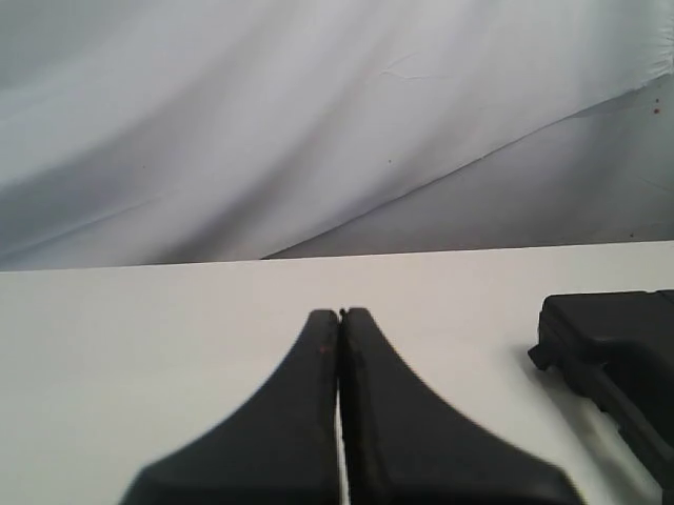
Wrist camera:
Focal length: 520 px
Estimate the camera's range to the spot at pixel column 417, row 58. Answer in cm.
88.1
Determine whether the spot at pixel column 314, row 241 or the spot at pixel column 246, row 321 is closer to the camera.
spot at pixel column 246, row 321
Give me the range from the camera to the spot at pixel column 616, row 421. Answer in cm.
37.8
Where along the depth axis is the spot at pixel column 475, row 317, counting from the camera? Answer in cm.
56.3
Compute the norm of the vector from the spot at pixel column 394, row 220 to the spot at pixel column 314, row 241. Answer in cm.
15.8
